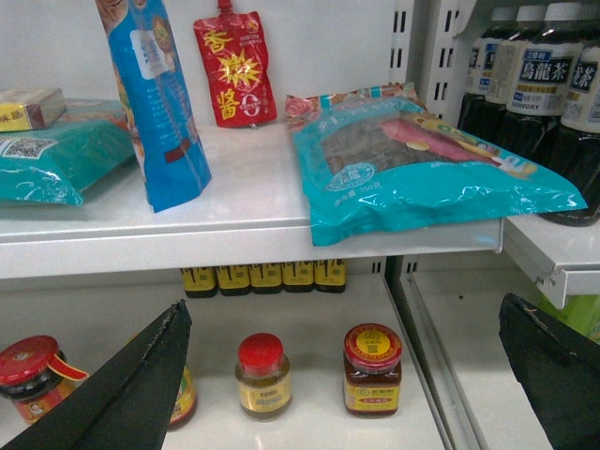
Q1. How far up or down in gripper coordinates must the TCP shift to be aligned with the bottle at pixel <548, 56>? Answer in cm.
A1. up: 3.3

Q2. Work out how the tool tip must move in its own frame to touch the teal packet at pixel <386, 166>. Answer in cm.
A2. right: 5.7, then down: 3.8, then forward: 21.7

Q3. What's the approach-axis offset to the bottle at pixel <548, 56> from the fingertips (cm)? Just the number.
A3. 35.2

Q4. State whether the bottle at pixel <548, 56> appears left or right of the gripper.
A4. right

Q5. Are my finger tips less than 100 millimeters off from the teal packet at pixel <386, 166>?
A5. no

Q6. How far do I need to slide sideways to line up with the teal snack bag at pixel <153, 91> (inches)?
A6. left: 4.9

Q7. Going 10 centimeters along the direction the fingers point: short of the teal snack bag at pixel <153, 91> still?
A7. yes

